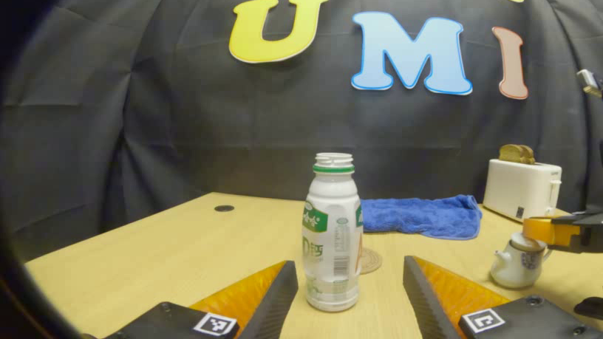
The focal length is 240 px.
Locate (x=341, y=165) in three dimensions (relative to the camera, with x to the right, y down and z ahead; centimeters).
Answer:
(3.7, -0.5, 22.0)

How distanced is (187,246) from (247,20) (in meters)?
0.800

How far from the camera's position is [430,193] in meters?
0.627

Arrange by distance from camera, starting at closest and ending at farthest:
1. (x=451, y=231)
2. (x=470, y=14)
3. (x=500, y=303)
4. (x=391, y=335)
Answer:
(x=500, y=303) → (x=391, y=335) → (x=451, y=231) → (x=470, y=14)

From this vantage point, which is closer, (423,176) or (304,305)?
(304,305)

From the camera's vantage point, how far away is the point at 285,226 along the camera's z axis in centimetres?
53.4

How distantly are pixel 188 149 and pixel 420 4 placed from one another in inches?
39.46

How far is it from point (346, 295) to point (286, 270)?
0.149m

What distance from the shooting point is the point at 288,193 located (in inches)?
28.35

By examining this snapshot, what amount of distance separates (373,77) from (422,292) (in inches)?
25.86

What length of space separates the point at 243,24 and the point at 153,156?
2.102 ft

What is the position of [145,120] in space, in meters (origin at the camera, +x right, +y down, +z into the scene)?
(-0.631, -0.207, 0.775)

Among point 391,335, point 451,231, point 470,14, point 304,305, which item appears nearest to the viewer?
point 391,335

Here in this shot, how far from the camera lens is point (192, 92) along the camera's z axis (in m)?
0.724

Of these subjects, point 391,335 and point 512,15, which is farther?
point 512,15

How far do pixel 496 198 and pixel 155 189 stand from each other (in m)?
1.187

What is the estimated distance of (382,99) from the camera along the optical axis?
62.0cm

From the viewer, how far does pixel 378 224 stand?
1.553 ft

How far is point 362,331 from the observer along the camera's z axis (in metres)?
0.195

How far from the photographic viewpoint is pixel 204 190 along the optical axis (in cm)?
78.9

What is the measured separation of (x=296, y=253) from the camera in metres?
0.402

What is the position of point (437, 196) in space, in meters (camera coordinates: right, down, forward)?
(0.406, 0.097, 0.624)
